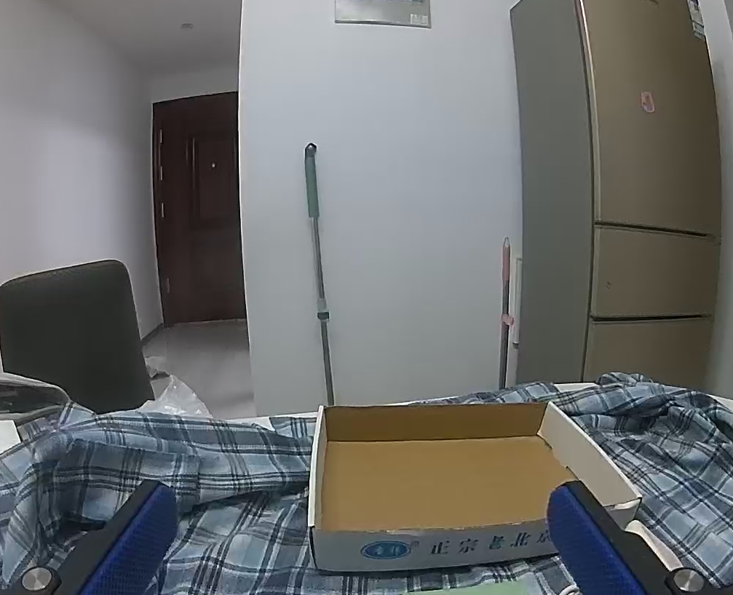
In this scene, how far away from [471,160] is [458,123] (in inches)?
5.34

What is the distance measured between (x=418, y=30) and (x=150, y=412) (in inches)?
58.39

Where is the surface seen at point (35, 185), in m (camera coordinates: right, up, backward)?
(-1.773, 0.675, -1.886)

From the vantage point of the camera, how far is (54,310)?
822 mm

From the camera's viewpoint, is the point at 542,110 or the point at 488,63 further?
the point at 488,63

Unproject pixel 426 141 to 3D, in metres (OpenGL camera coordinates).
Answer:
(0.197, 0.524, -1.424)

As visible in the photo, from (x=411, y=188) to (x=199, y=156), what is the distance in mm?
3007

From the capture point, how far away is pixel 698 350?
112.2 centimetres

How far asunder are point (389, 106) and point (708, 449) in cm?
134.1

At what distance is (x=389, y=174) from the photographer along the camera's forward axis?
1432mm

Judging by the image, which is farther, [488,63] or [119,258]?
[119,258]

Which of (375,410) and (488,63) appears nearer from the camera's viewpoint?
(375,410)

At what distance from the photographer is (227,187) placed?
3.826m

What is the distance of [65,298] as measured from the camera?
83.9 centimetres

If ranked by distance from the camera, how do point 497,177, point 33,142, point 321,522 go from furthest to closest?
point 33,142
point 497,177
point 321,522

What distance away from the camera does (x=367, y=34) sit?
1.338 metres

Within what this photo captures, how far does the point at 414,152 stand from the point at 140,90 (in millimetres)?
3204

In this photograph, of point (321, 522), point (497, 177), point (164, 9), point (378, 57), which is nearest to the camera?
point (321, 522)

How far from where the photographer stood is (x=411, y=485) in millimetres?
355

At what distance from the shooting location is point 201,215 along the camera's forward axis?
3.854 meters

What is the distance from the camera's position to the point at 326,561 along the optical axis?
24.8 centimetres

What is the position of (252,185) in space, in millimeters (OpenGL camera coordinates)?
(-365, 369, -1385)

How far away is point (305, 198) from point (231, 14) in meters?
2.196
